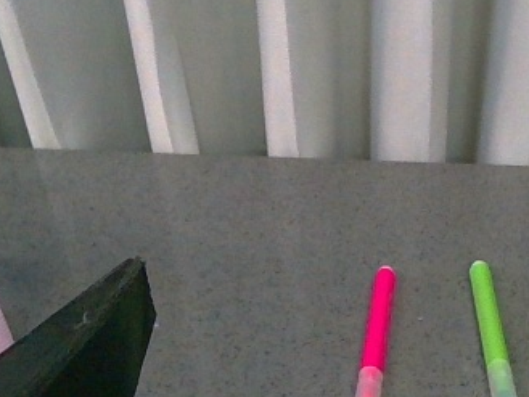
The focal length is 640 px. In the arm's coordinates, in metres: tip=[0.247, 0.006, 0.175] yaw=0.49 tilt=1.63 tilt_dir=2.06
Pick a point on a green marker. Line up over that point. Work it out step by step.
Green marker: at (492, 341)
Spot straight below the gripper: below the picture
Error right in the picture ≈ 0.078 m
Error up in the picture ≈ 0.240 m
Picture right, in the arm's axes = (cos(yaw), sin(yaw)) = (cos(0.49), sin(0.49)) = (0.882, 0.471)
Picture up, in the arm's axes = (-sin(yaw), cos(yaw)) = (-0.471, 0.882)
Move = error right · picture right + error up · picture up = 0.078 · (0.882, 0.471) + 0.240 · (-0.471, 0.882) = (-0.044, 0.248) m
Target = tip + move = (0.247, 0.006) + (-0.044, 0.248) = (0.203, 0.254) m
Distance to move = √((-0.044)² + 0.248²) = 0.252 m
Already lined up (within 0.02 m)? 0.252 ≥ 0.02, so no
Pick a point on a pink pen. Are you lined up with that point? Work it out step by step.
Pink pen: at (378, 322)
Spot straight below the gripper: below the picture
Error right in the picture ≈ 0.003 m
Error up in the picture ≈ 0.256 m
Picture right, in the arm's axes = (cos(yaw), sin(yaw)) = (cos(0.49), sin(0.49)) = (0.882, 0.471)
Picture up, in the arm's axes = (-sin(yaw), cos(yaw)) = (-0.471, 0.882)
Move = error right · picture right + error up · picture up = 0.003 · (0.882, 0.471) + 0.256 · (-0.471, 0.882) = (-0.118, 0.227) m
Target = tip + move = (0.247, 0.006) + (-0.118, 0.227) = (0.129, 0.233) m
Distance to move = √((-0.118)² + 0.227²) = 0.256 m
Lined up (within 0.02 m)? 0.256 ≥ 0.02, so no
